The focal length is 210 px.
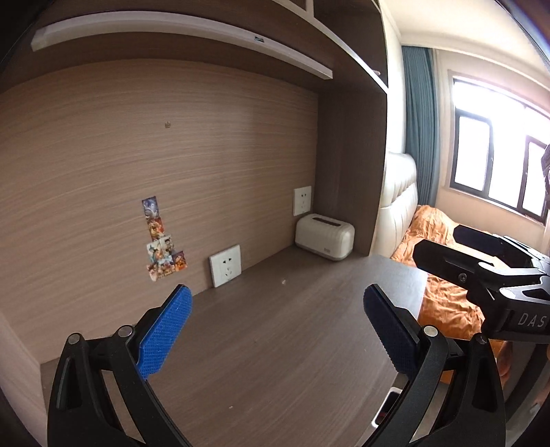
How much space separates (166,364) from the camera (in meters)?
0.27

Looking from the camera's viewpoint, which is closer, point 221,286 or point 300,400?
point 300,400

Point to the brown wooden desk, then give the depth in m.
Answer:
(275, 361), 0.307 m

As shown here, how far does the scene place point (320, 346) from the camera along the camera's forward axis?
0.34 metres

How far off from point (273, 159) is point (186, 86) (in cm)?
28.8

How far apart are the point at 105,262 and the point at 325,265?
538 mm

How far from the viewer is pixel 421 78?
1.47 meters

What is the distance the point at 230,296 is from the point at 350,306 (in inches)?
10.71

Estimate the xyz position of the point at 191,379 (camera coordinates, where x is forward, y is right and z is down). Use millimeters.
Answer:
(256, -134, 239)

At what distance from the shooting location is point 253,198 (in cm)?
51.0

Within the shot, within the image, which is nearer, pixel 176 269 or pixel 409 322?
pixel 409 322

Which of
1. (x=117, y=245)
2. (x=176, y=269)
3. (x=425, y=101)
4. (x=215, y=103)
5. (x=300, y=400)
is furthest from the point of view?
(x=425, y=101)

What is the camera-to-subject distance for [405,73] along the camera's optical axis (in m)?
1.58

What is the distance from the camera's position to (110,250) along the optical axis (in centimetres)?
28.3

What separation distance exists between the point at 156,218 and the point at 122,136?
161 mm

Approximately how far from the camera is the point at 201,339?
1.117 feet

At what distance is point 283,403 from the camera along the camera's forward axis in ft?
0.76

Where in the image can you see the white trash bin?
(390, 401)

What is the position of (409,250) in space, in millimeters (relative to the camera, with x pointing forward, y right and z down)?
(1165, 865, 134)
